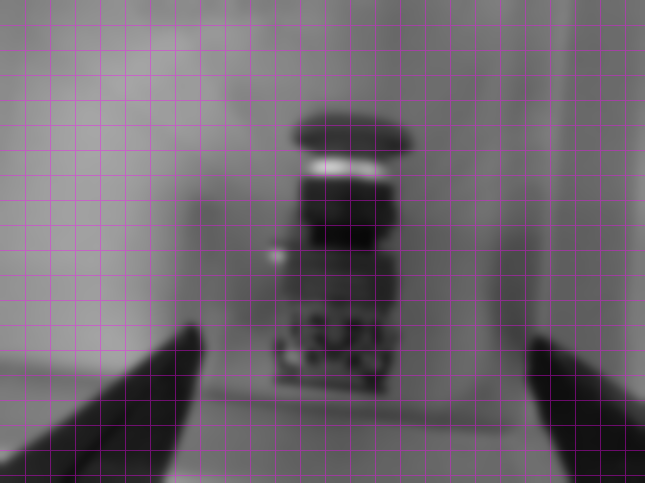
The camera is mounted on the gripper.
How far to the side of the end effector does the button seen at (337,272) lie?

0.005 m left

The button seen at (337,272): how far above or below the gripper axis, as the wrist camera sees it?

0.009 m up

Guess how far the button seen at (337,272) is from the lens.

Approx. 0.110 m

